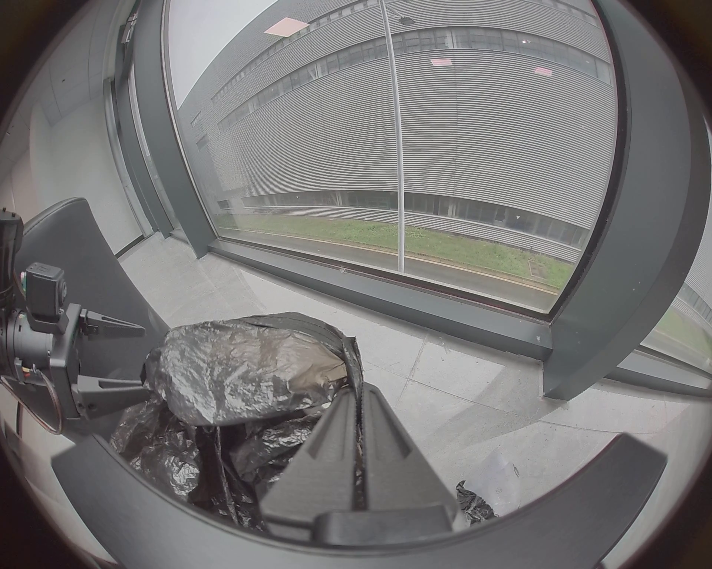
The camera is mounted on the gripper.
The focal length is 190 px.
### For this image, determine the depth of point 197,306. Use millimeters.
558 mm

### So how far away from us is point 400,249 in this picture? Use millimeters.
452 mm

### Point 187,208 is further than point 255,298 by how much? Use millimeters.
185 mm

### What is the distance between the camera and point 450,409? Use millimeters.
266 mm

### What's the range from the camera to point 484,426? Use millimeters.
234 mm

### Depth to point 533,290, please. Use millimeters.
305 mm

### What's the distance between point 187,208 and point 400,249? Use millimeters.
1020 mm

